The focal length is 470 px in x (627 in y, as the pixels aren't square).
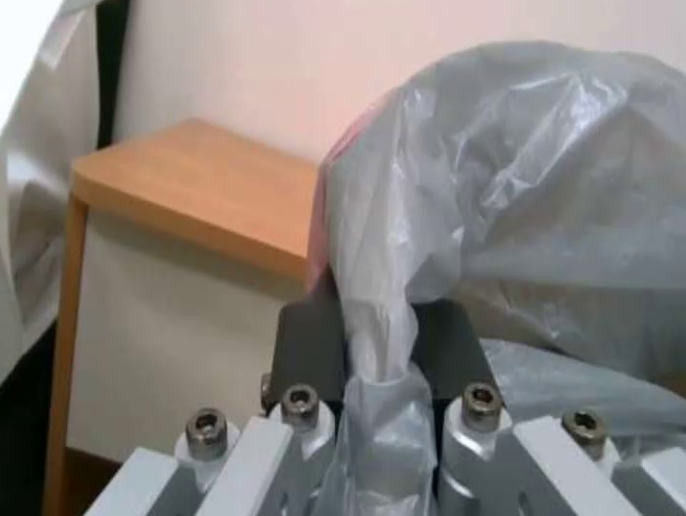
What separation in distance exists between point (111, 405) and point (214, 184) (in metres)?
0.143

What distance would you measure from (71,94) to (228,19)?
22.3 centimetres

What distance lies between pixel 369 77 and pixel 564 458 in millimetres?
569

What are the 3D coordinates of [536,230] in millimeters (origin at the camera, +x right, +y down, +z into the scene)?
(49, -5, 123)

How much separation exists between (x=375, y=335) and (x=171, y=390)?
0.842ft

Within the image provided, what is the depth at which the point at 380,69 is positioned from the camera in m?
0.611

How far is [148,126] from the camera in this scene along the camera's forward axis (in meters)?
0.605

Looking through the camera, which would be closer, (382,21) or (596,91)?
(596,91)

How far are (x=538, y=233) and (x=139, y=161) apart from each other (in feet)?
1.001

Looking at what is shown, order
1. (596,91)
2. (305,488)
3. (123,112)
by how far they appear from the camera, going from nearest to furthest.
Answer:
1. (305,488)
2. (596,91)
3. (123,112)

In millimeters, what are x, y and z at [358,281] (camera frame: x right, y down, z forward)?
(3, 4, 113)

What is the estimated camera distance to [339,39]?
60.0 cm

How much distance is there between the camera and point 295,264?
0.292 meters

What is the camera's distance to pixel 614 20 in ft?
2.028

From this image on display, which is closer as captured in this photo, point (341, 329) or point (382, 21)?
point (341, 329)

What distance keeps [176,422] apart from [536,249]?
10.92 inches

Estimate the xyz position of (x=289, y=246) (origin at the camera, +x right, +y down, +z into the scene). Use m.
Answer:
(-0.034, -0.005, 0.299)

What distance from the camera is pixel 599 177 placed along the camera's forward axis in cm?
11.8

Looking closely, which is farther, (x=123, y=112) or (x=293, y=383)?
(x=123, y=112)

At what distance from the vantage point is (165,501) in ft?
0.258

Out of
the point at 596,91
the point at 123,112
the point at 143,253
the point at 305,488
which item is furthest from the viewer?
the point at 123,112

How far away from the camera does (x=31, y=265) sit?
1.255 feet

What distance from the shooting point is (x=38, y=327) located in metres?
0.390
